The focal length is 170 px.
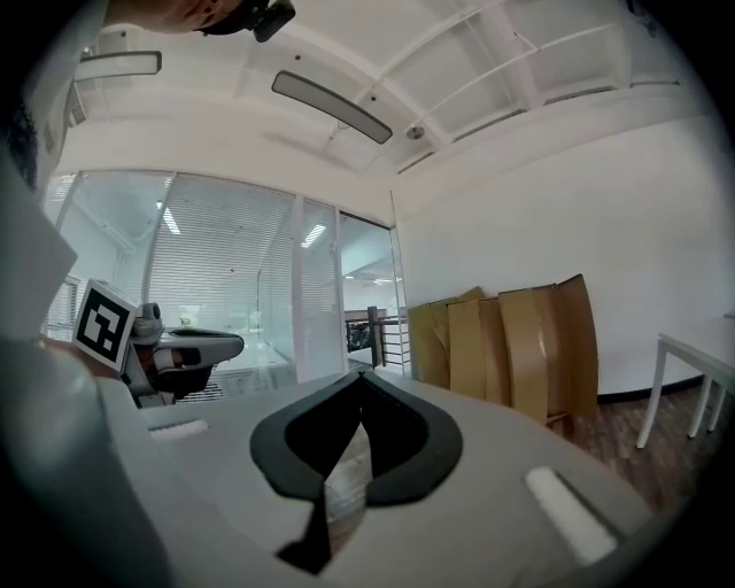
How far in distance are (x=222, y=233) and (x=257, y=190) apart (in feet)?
1.625

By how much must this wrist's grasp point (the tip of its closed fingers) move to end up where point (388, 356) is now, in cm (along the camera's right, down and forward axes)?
(41.2, 115.8, 280.0)

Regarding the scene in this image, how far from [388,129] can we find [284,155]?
103.7cm

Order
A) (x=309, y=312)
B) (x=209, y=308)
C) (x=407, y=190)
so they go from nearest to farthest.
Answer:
(x=209, y=308) → (x=309, y=312) → (x=407, y=190)

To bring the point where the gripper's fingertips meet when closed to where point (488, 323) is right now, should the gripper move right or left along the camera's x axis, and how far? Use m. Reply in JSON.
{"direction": "right", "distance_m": 1.066}

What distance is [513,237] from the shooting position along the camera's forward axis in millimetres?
1310

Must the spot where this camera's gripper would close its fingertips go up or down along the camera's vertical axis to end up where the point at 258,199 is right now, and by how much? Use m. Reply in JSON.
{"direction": "up", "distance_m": 0.790}

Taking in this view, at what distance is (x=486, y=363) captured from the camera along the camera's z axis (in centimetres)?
119.8

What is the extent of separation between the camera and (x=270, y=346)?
1126 millimetres

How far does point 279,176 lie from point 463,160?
2186mm

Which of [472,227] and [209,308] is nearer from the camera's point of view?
[209,308]

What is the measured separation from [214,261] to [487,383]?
2271mm

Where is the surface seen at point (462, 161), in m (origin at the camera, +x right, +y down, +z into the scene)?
(1.244, -1.634, 1.760)

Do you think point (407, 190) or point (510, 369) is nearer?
point (510, 369)

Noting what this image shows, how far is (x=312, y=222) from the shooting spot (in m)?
1.527

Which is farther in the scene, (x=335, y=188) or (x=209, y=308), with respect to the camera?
(x=335, y=188)

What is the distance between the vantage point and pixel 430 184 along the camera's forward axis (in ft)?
6.919

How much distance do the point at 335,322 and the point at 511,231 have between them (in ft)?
6.182

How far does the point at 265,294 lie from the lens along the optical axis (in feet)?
3.835

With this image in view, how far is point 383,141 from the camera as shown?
1.334 meters

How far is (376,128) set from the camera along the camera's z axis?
118.9cm

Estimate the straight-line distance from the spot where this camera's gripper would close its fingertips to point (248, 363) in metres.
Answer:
1.292

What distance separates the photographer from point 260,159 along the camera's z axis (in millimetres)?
1222

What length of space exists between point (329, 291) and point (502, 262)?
1.672 meters

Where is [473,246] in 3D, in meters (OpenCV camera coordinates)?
(1.137, -0.439, 1.621)

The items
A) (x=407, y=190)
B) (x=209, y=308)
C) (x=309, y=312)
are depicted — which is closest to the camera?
(x=209, y=308)

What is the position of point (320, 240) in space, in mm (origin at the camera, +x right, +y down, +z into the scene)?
(-418, -443, 1553)
